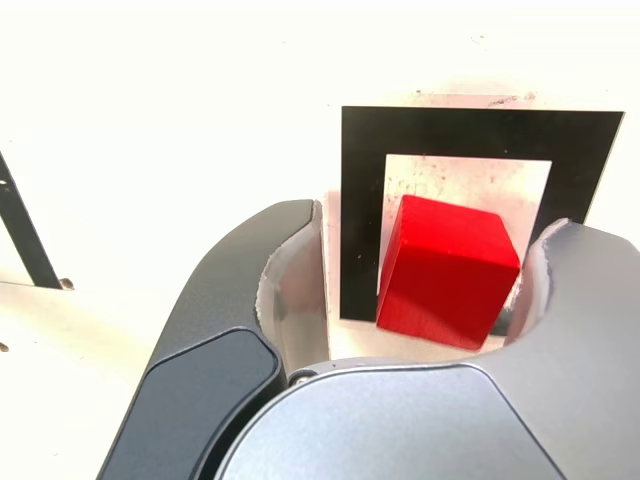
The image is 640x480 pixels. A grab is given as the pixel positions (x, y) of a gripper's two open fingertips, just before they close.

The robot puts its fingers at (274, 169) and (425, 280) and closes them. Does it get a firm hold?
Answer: No

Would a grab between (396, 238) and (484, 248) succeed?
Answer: No

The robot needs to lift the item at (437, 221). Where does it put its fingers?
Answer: [[351, 232], [519, 287]]

